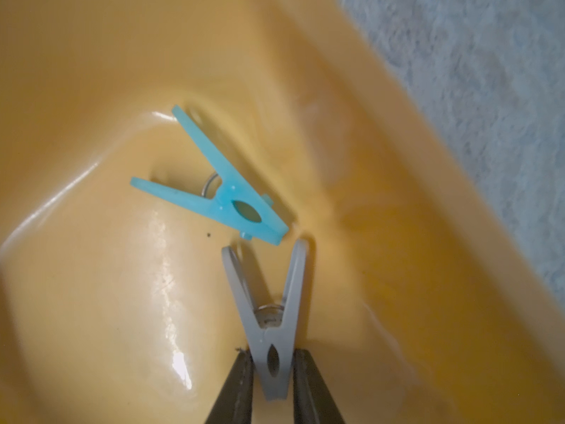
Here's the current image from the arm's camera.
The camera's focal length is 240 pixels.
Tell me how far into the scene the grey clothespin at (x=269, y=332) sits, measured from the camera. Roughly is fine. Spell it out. eighty-three millimetres
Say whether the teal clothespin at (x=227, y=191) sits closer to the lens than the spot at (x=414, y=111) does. yes
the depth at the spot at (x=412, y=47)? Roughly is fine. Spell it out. one hundred two millimetres
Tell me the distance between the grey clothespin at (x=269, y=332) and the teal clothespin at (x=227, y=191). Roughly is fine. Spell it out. forty-nine millimetres
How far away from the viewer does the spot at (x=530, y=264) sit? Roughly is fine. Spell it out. one hundred five millimetres
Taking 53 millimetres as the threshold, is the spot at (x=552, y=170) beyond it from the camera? yes
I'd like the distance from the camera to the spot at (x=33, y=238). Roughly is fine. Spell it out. eighty-nine millimetres
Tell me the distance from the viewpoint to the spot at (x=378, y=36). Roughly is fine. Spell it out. one hundred one millimetres
